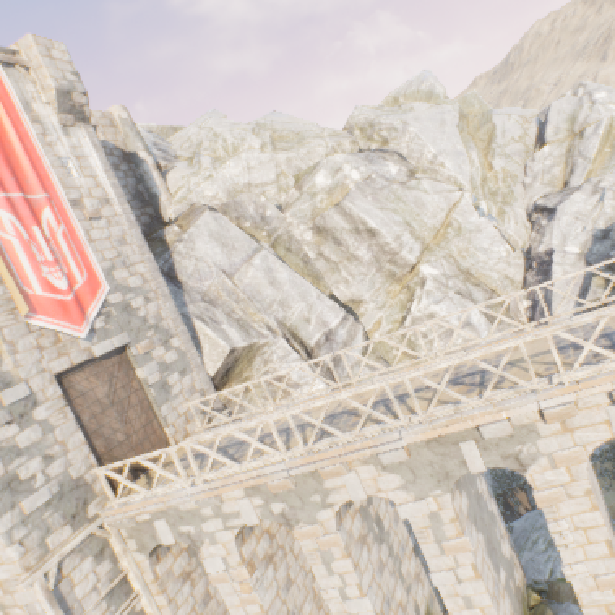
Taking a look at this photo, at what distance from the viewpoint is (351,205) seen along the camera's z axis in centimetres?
2762

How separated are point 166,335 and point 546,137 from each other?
23859 millimetres

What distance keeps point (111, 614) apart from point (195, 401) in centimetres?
635

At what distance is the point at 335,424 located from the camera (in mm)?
13841

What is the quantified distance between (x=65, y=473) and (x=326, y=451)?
24.7 feet

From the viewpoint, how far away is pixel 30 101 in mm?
18100

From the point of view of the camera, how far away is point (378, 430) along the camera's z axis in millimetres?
11515

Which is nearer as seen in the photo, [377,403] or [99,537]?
[377,403]

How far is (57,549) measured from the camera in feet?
46.3

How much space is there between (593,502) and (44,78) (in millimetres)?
20658

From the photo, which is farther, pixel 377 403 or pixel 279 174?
pixel 279 174

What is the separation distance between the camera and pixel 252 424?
12679mm

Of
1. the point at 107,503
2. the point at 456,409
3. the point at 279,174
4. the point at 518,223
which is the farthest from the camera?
the point at 279,174

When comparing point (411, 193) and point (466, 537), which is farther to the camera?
point (411, 193)

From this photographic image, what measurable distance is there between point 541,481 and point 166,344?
13.8 m

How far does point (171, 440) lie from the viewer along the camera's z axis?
18.7 metres

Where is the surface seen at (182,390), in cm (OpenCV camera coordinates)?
(-443, 299, 1977)

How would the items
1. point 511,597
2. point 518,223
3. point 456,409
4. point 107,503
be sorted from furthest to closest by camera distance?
point 518,223 > point 107,503 > point 511,597 > point 456,409

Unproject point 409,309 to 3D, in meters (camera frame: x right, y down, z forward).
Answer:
(5.38, 0.05, 26.40)

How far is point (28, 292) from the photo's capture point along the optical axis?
51.1ft

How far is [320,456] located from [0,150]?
42.4 ft

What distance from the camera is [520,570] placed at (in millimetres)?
15253

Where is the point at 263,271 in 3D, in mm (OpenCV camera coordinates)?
(-1998, -1785, 25749)
